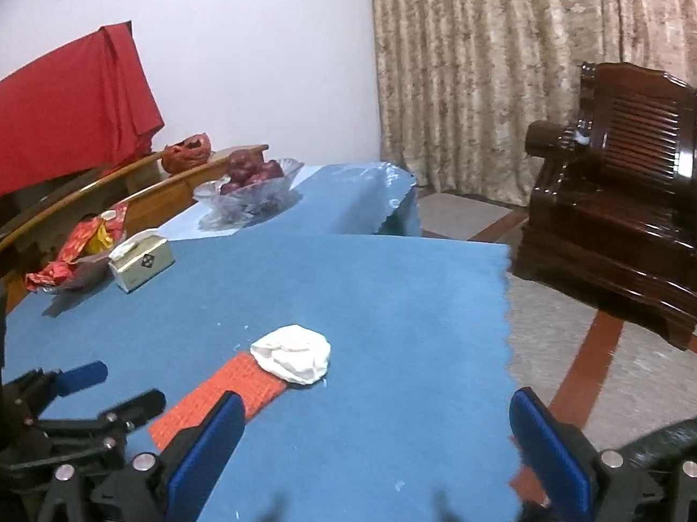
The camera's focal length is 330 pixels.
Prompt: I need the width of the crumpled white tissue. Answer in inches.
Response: 2.6

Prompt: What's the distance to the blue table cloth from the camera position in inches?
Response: 14.3

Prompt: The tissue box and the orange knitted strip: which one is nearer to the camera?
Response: orange knitted strip

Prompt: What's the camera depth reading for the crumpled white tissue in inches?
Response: 10.4

